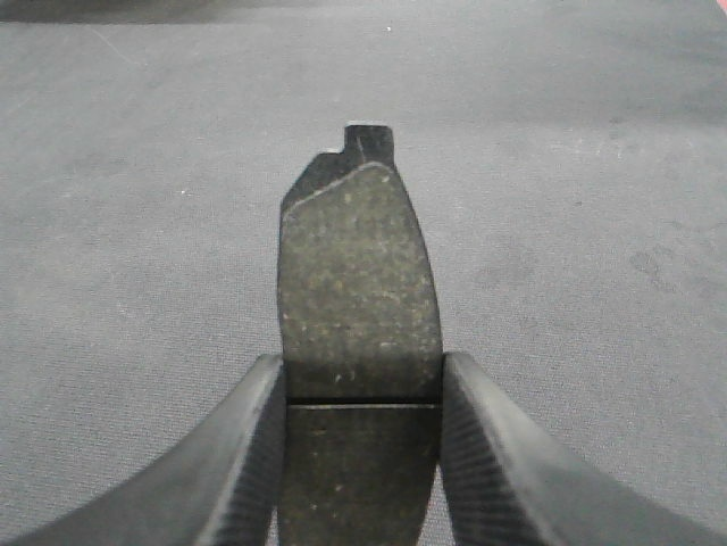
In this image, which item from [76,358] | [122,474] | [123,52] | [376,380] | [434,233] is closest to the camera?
[376,380]

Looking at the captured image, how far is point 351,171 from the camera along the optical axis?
0.129 metres

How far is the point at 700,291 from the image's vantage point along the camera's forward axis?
0.410 meters

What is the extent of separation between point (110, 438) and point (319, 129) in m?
0.379

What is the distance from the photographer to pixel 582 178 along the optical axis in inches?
20.44

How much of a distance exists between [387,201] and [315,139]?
19.26 inches

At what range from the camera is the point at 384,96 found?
66.0 centimetres

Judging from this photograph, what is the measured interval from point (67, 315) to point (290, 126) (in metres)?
0.304

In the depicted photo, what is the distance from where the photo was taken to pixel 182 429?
0.360m

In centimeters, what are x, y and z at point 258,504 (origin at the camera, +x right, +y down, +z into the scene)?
(-1.6, 3.9, 8.7)

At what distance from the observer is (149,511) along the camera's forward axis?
2.64 inches

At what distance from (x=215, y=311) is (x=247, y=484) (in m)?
0.365

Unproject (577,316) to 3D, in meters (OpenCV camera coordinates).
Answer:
(0.153, 0.045, 0.402)

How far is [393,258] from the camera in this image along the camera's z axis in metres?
0.126

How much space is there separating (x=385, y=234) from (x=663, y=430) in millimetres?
294

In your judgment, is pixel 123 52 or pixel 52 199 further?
pixel 123 52

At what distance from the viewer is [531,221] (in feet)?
1.573

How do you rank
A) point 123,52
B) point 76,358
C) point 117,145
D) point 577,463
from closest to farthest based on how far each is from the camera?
point 577,463 → point 76,358 → point 117,145 → point 123,52

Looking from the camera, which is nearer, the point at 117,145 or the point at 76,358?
the point at 76,358

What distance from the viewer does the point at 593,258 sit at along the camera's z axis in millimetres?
442

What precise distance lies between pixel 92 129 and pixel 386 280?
2.069 feet

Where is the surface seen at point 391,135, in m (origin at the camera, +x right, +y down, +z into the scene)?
(0.007, -0.030, 0.141)

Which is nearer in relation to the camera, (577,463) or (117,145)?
(577,463)
